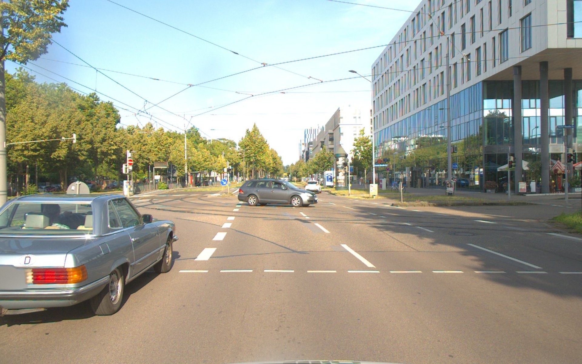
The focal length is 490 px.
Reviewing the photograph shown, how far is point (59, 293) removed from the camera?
4.31 meters

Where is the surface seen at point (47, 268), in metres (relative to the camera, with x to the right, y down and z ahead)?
(-2.19, 0.76, 4.32)

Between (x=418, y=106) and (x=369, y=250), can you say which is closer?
(x=369, y=250)

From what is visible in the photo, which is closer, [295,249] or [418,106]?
[295,249]

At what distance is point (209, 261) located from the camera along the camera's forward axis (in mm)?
8939

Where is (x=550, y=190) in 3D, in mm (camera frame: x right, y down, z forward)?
(22279, 989, 42906)

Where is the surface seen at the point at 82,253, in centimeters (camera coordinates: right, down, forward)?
(-195, 65, 448)

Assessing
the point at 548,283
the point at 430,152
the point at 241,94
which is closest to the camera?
the point at 548,283

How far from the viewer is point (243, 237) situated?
12.5 m

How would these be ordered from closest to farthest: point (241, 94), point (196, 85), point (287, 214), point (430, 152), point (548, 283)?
point (548, 283), point (287, 214), point (196, 85), point (241, 94), point (430, 152)

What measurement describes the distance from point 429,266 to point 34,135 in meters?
53.7

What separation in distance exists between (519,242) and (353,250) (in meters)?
4.20

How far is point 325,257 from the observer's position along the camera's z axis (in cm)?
937

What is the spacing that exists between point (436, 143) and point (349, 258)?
188 feet

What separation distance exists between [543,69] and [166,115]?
101ft

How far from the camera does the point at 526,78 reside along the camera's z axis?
4827 centimetres

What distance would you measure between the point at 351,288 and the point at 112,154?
77033 millimetres

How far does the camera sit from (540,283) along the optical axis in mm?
7275

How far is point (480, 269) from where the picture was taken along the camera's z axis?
27.3 ft

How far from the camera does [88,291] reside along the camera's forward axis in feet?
15.3

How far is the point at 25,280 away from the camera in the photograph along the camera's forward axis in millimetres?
4364

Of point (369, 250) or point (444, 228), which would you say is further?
point (444, 228)

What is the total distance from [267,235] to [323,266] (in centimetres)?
454
